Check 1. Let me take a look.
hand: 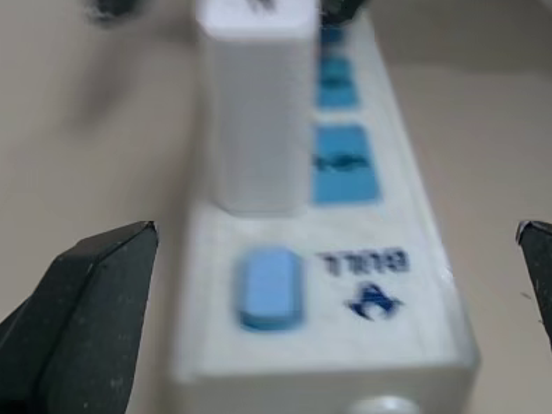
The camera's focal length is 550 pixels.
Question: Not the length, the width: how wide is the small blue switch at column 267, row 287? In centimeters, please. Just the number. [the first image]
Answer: 1.4

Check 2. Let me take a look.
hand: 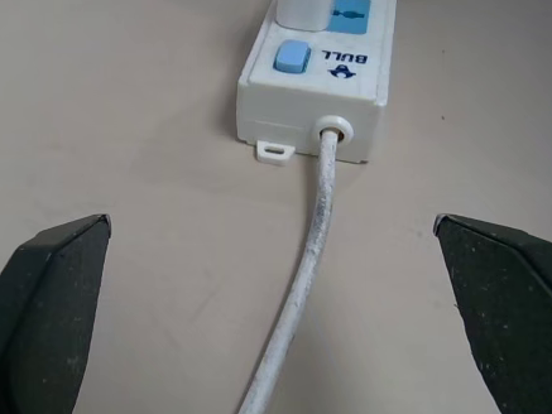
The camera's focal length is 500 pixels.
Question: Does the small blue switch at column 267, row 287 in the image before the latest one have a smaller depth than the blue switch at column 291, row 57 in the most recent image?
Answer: Yes.

